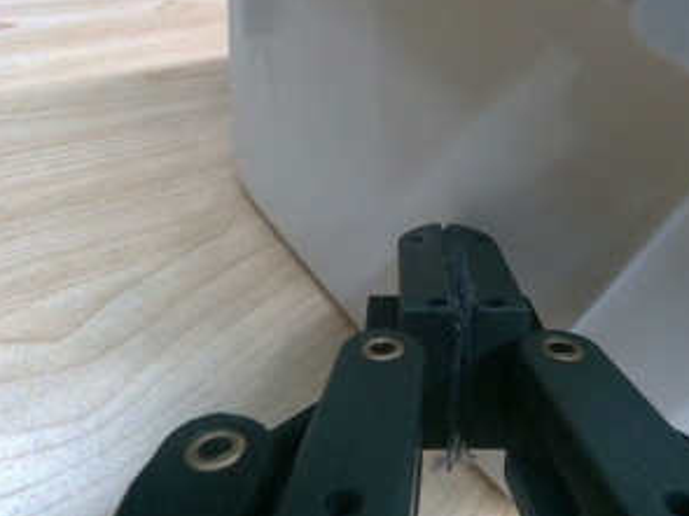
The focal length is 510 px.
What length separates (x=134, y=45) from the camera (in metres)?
0.241

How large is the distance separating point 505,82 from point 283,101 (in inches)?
3.10

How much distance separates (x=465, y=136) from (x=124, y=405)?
0.357 ft

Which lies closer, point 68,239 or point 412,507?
point 412,507

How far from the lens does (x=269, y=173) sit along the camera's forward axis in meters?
0.172

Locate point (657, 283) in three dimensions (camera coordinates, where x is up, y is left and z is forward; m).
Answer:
(-0.004, -0.048, 0.074)

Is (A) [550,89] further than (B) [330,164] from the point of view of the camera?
No

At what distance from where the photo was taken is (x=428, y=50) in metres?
0.090

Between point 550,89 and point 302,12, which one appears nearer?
point 550,89

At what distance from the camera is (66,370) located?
0.140 m

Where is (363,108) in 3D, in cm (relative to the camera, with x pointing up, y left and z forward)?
(3.3, -0.4, 11.2)

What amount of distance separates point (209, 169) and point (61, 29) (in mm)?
110

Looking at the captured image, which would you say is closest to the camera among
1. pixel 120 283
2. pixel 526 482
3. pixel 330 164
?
pixel 526 482

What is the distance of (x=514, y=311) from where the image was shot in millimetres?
76

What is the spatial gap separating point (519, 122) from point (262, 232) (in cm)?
11.6

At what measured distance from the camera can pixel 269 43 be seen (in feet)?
0.442

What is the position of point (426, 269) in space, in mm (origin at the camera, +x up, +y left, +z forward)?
(-2, -15, 89)

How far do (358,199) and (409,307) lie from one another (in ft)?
0.193

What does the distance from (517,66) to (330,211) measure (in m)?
0.080

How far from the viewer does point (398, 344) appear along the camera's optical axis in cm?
7.5

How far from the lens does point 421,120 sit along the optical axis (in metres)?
0.097

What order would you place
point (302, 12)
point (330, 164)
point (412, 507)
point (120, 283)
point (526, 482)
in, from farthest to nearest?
1. point (120, 283)
2. point (330, 164)
3. point (302, 12)
4. point (526, 482)
5. point (412, 507)

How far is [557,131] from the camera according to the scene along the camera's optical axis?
3.04 inches
